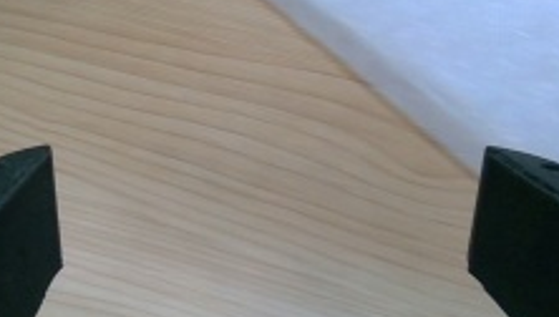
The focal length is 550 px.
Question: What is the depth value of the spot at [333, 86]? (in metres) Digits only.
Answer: 0.212

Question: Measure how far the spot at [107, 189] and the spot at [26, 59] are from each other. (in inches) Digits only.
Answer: 3.5

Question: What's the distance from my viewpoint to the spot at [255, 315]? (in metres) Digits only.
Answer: 0.151

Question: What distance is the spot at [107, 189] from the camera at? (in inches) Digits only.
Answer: 7.1

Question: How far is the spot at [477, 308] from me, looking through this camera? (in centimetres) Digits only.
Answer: 15.3

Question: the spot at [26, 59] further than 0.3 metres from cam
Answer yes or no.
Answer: no

